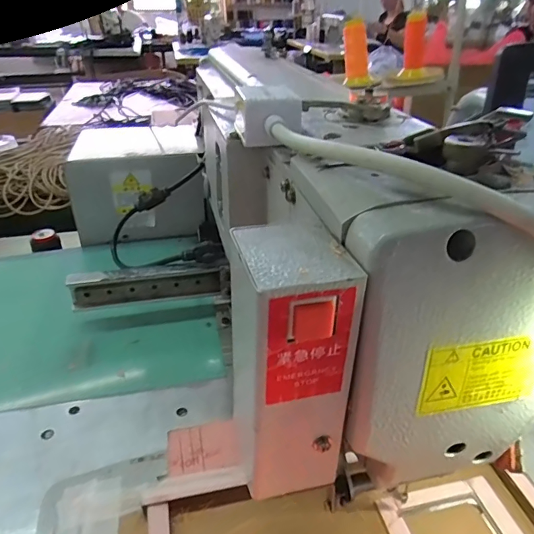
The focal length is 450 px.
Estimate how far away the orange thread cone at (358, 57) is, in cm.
89.6
